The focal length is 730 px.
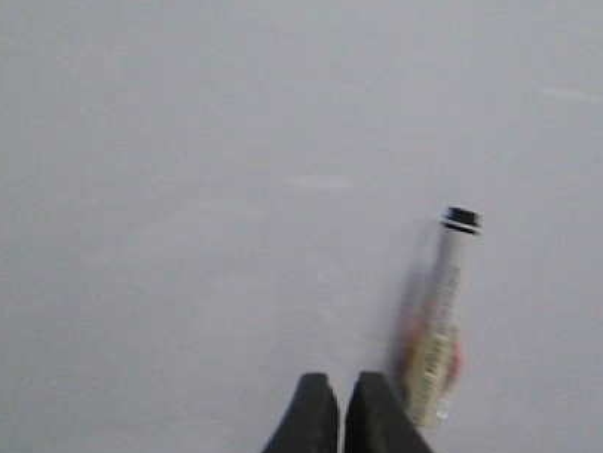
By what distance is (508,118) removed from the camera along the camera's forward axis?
12.80 inches

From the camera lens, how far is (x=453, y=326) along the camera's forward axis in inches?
13.06

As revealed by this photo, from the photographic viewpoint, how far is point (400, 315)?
1.052 ft

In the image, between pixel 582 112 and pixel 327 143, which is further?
pixel 582 112

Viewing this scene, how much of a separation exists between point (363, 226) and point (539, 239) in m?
0.09

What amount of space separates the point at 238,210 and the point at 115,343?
67mm

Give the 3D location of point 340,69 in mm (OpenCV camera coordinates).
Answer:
(16, -63, 293)

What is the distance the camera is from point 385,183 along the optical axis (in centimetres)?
30.8

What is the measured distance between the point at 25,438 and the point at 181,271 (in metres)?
0.08

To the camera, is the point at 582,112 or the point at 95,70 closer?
the point at 95,70

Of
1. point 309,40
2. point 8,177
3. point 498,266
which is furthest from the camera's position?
point 498,266

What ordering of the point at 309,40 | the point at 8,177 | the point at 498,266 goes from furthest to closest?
1. the point at 498,266
2. the point at 309,40
3. the point at 8,177

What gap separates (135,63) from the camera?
0.26 metres

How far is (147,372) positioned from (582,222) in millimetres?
214

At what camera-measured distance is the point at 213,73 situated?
275 millimetres

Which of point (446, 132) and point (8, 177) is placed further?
point (446, 132)

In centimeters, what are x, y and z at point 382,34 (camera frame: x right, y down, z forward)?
(3.3, -7.8, 29.7)

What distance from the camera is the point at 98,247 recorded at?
269mm

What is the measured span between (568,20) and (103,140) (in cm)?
21.3

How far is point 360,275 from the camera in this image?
1.018 ft

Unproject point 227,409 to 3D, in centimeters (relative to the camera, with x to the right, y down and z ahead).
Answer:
(-3.0, 7.4, 30.0)

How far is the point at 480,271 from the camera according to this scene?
0.33 metres

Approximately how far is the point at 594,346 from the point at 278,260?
0.18 metres
